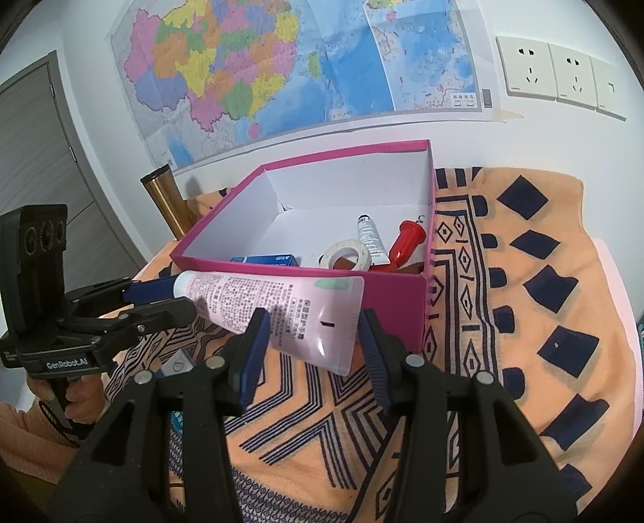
Say the depth of the point at x=322, y=241. -> 36.8 cm
Please report how much more distance separates the camera from the point at x=248, y=425 than from the point at x=271, y=451. -> 2.6 cm
How far away does the point at x=454, y=193 sit from the point where this was shot? -> 31.5 cm
Give the depth of the point at x=387, y=107 relative to the camera. -> 31.2 cm
Depth of the point at x=461, y=228 from the viewer? -> 30.0 cm
Now find how far the point at x=271, y=451 is from the point at x=322, y=241. -> 28.4 cm
Find the real distance, not the image one, between the point at x=387, y=107 and the point at x=350, y=67. -> 8.4 cm
What's the z-distance of the point at x=350, y=67 from the camera? -> 29.1 cm
